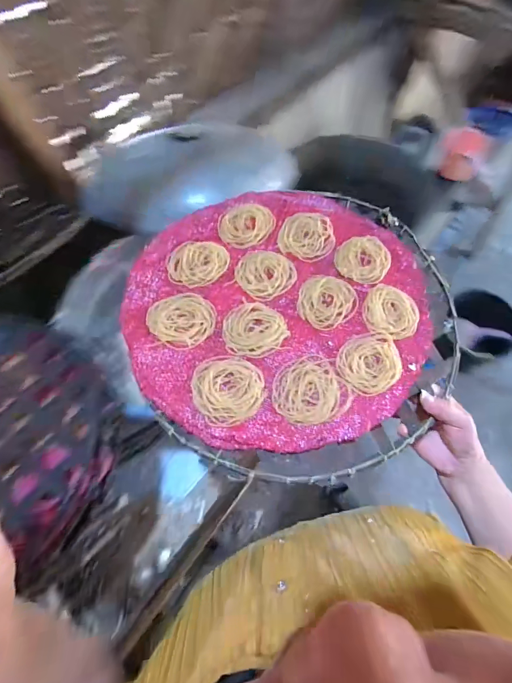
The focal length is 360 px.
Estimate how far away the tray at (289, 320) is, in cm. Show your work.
Edge pixels: (124, 337), (458, 339)
Real span: about 39.9 cm
Apparent span = sqrt((458 - 124)^2 + (339 - 337)^2) = 334 px
Depth = focal length * real span / apparent span = 360 * 39.9 / 334 = 43.0 cm
